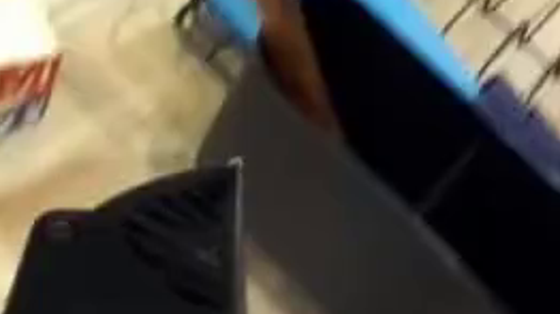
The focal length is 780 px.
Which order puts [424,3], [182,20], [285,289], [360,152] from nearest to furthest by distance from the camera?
[360,152] → [285,289] → [182,20] → [424,3]

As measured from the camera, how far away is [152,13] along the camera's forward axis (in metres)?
0.39

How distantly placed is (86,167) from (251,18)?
0.316ft

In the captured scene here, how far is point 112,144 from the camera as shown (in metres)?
0.34

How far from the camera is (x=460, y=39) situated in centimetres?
47.0

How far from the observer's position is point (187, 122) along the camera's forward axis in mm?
364

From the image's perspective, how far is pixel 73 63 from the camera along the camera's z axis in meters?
0.35

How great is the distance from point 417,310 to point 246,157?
76 mm

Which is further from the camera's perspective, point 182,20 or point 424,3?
point 424,3

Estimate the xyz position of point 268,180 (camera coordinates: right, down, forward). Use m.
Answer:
(-0.004, 0.008, 0.268)

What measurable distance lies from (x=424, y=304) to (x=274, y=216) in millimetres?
62

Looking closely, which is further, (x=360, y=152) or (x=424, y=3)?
(x=424, y=3)

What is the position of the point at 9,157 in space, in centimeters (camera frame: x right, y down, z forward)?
(-11.3, 0.0, 32.2)

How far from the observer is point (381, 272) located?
256 mm

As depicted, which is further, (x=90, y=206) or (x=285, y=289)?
(x=285, y=289)

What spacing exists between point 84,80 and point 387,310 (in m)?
0.17

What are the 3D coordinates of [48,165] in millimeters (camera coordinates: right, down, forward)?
(-98, 4, 327)

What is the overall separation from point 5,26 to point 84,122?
0.233 feet

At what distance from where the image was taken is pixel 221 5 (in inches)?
13.25

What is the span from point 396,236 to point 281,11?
7.6 centimetres

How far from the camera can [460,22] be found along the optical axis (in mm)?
477

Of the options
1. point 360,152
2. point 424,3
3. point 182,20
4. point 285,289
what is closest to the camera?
point 360,152

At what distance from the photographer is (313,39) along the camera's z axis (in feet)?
0.91
